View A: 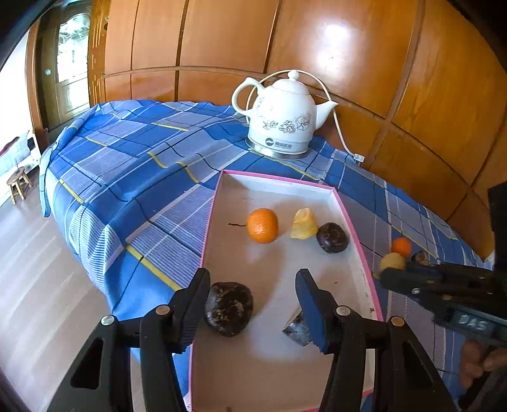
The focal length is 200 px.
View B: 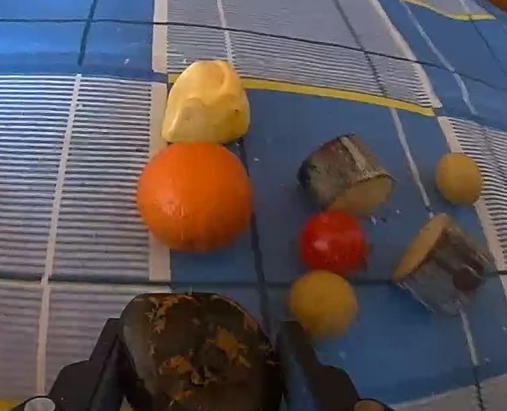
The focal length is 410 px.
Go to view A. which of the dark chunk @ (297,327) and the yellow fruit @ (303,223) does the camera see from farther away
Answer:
yellow fruit
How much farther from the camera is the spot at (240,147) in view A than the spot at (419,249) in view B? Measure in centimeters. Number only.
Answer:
26.0
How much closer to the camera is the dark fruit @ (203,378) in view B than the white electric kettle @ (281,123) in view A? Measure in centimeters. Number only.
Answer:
26.4
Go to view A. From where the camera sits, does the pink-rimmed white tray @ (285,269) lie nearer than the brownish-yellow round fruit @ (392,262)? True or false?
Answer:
false
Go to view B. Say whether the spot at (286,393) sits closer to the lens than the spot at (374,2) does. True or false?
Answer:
true
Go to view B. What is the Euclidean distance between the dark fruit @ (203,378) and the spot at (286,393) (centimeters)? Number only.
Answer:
2.3
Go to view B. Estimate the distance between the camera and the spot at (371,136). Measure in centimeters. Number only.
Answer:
21.2
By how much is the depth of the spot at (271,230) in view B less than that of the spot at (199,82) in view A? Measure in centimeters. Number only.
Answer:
41.1
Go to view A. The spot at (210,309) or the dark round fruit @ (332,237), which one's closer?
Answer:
spot at (210,309)
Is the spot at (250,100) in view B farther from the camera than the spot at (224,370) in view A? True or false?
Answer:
true
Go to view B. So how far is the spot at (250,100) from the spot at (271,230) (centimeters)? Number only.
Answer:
7.4
